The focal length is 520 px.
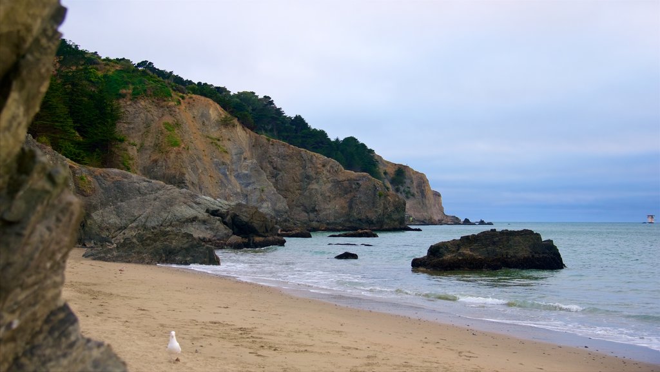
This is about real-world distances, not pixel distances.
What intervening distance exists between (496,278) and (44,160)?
1923cm

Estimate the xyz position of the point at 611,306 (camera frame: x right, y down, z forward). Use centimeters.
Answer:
(713, 304, 1320)

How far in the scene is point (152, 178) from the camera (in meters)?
49.5

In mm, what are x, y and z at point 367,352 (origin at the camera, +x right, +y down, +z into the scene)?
(499, 2241, 7020)

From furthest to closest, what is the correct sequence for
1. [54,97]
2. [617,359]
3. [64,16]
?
1. [54,97]
2. [617,359]
3. [64,16]

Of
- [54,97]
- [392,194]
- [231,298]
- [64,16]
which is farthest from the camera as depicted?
[392,194]

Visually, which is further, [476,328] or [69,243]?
[476,328]

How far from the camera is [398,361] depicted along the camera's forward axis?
21.6ft

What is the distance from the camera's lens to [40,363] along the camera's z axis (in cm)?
303

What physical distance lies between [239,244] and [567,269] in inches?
816

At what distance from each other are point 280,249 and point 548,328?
26356mm

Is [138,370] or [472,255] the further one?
[472,255]

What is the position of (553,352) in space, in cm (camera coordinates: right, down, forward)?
(352, 262, 822)

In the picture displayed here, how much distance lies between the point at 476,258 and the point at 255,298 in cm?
1333

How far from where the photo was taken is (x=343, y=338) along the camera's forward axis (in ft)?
26.6

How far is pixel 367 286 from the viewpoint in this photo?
16984 mm

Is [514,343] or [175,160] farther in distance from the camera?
[175,160]

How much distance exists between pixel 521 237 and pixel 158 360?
2216cm

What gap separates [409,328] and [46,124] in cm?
3088

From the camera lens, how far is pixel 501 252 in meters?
23.8

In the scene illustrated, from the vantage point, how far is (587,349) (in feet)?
28.3

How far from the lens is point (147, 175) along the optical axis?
50.2m

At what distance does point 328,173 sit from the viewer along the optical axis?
73250 millimetres
